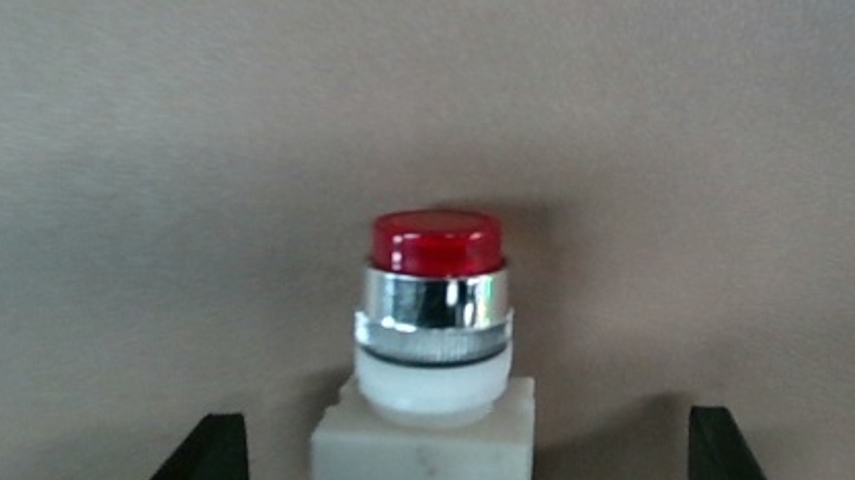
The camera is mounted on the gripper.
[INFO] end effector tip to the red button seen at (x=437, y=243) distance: 54 mm
